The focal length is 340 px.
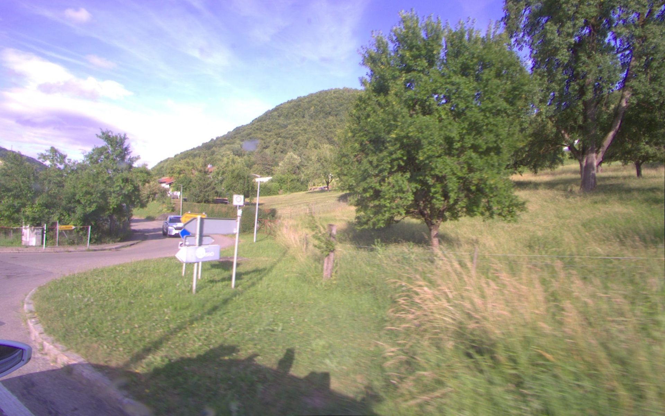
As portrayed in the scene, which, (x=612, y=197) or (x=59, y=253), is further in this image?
(x=612, y=197)

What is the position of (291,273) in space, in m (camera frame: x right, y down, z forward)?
(-1.30, 1.78, 10.68)

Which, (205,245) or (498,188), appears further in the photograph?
(498,188)

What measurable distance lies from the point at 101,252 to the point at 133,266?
26.1 feet

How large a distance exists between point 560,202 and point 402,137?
52.9 feet

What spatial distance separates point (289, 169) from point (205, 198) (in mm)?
36965

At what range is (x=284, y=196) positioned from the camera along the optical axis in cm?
6420

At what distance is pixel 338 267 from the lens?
9.09 metres

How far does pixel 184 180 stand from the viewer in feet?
186

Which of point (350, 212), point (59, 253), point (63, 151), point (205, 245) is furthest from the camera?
point (350, 212)

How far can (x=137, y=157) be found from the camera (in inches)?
873

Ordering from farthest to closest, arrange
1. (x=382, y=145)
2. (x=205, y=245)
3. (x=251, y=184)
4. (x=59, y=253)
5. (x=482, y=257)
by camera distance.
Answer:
1. (x=251, y=184)
2. (x=59, y=253)
3. (x=382, y=145)
4. (x=482, y=257)
5. (x=205, y=245)

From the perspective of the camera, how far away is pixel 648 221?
1320 cm

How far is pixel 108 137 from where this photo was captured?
20547mm

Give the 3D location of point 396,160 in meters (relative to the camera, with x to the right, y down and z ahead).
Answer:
(1.91, -1.56, 10.20)

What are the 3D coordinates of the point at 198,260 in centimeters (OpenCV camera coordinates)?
(-271, 88, 683)

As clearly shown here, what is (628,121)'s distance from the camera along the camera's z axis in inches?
958

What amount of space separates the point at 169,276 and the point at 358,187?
5.99 meters

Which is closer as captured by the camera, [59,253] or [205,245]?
[205,245]

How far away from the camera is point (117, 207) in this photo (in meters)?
20.8

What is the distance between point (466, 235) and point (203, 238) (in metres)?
12.5

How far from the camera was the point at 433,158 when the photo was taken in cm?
936

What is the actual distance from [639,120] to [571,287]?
25939 millimetres
